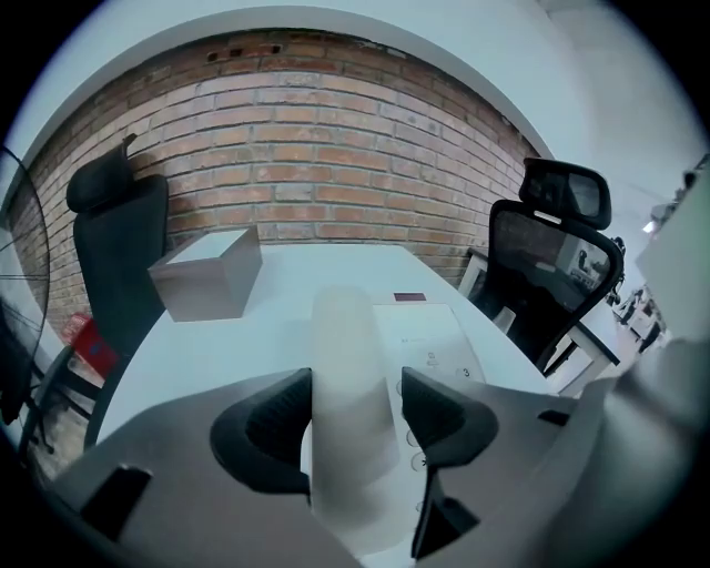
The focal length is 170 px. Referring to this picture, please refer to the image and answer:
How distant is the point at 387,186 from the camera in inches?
20.26

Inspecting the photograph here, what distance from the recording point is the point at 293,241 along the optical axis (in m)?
0.526

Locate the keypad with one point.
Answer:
(464,374)

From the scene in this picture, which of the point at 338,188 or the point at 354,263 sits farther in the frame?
the point at 338,188

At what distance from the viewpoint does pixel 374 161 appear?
46.0cm

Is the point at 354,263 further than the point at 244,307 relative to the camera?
Yes

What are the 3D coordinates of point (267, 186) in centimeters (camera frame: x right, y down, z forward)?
(-26.0, -28.8, 41.8)

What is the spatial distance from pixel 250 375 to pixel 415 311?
198 mm

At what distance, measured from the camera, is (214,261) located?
174mm

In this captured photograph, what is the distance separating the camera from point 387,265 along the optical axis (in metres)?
0.435

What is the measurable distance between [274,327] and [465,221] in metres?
0.848

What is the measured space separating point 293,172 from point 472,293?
0.996m

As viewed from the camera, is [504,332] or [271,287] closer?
[271,287]

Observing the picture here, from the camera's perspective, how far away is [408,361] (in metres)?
0.132

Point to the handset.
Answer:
(345, 333)

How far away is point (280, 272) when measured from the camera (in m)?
0.352

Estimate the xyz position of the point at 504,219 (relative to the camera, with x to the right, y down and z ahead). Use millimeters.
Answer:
(558, -250, 489)

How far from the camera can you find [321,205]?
49.2 cm

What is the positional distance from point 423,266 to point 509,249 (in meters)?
0.407
